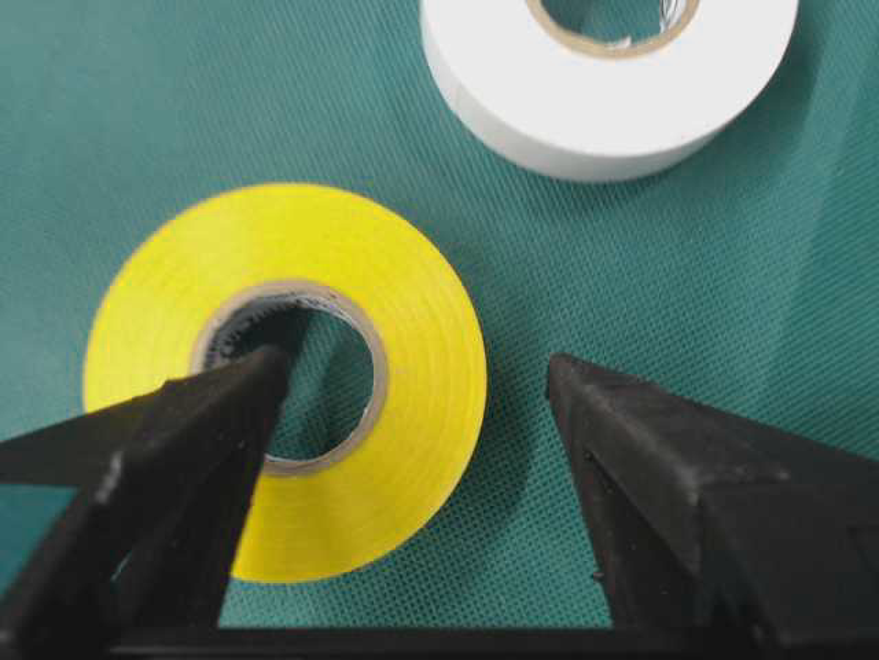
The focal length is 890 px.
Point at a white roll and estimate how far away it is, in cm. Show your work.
Location: (578, 109)
Edge pixels: (441, 90), (760, 90)
Apparent span = 760 − 441 = 319 px
Real span ≈ 6.4 cm
Distance = focal length × real span / apparent span = 890 × 6.4 / 319 = 17.9 cm
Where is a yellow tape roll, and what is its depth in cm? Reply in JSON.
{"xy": [252, 250], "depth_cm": 16.8}
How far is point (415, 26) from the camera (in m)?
0.20
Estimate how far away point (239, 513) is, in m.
0.13
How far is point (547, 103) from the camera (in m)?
0.17
